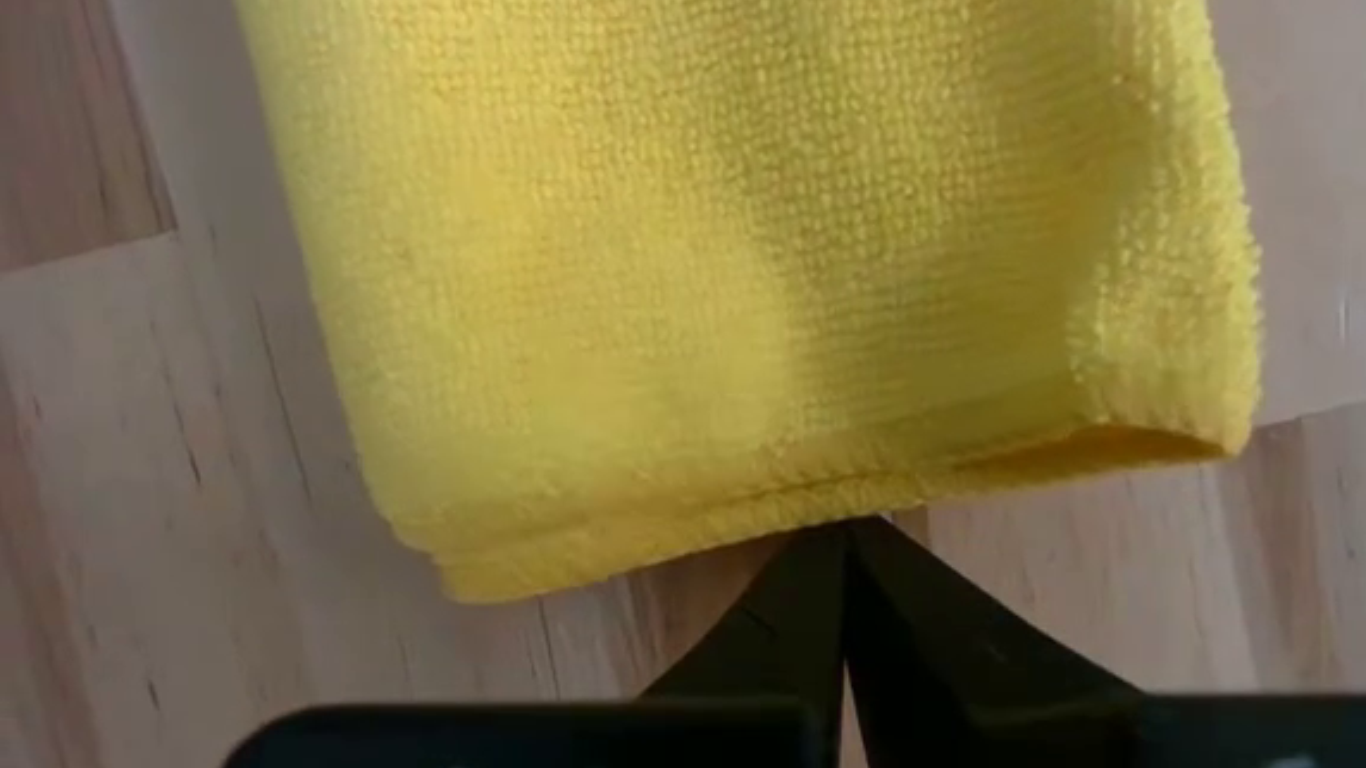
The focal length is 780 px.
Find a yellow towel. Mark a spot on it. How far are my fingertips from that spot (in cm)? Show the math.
Where the fingertips would meet: at (847, 540), depth ≈ 10.9 cm
Yellow towel: at (785, 258), depth ≈ 9.4 cm
Ahead = object depth - fingertip depth = 9.4 - 10.9 = -1.5 cm
Right of the fingertips ≈ -0.9 cm
Down from the fingertips ≈ -3.7 cm
Distance = √(ahead² + right² + down²) = √((-1.5)² + (-0.9)² + (-3.7)²) = 4.1 cm
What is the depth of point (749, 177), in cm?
9.4
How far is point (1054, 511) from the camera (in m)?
0.11
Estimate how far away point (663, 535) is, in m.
0.10
